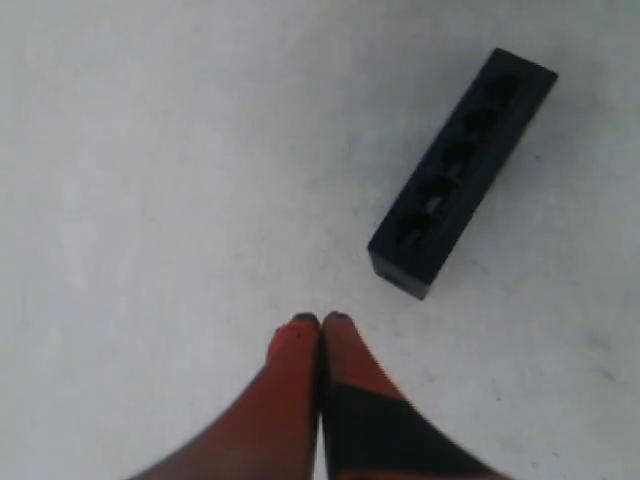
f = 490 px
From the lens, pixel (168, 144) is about 236mm away.
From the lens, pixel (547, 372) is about 184mm away.
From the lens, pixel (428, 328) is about 195mm away.
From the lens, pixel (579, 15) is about 221mm away.
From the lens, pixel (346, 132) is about 223mm away.
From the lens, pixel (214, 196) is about 225mm away.
